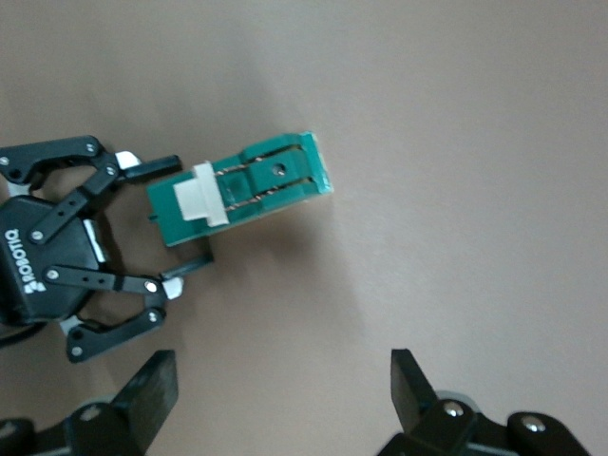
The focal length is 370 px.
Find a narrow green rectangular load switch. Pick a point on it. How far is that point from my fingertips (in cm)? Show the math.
Where the fingertips would meet: at (282, 363), depth ~ 16.4 cm
Narrow green rectangular load switch: at (277, 173), depth ~ 23.1 cm
Forward = object depth - fingertip depth = 23.1 - 16.4 = 6.7 cm
Right of the fingertips ~ -0.7 cm
Down from the fingertips ~ -9.5 cm
Straight-line distance = sqrt(forward**2 + right**2 + down**2) = sqrt(6.7**2 + (-0.7)**2 + (-9.5)**2) = 11.6 cm
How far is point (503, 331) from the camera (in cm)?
28.0
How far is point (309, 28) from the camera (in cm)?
27.0
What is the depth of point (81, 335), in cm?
23.8
